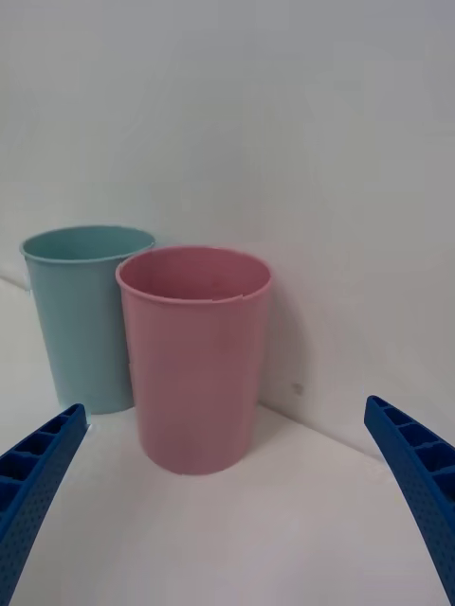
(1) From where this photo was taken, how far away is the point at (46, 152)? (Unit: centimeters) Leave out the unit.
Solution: 62.6
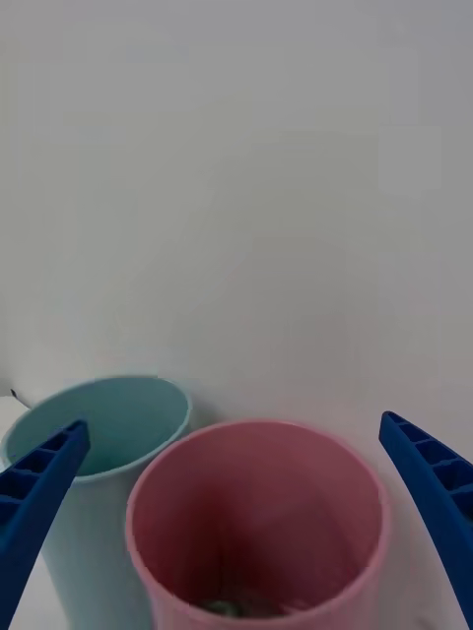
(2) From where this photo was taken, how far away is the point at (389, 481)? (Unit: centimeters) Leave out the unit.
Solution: 30.2
